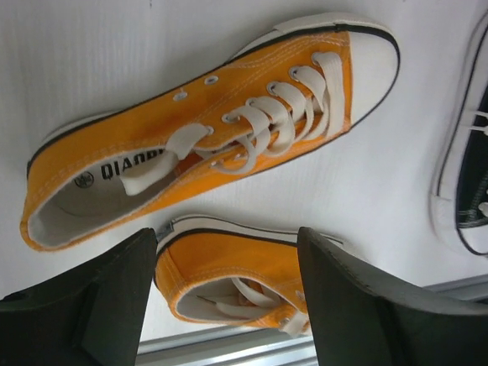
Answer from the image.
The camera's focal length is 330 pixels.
Q1. To put the white toe cap @ [375, 55] where the orange shoe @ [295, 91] is, should it go right or left in the photo?
A1. left

Q2. Check this for me: is the orange shoe wider than 1 in?
A2. yep

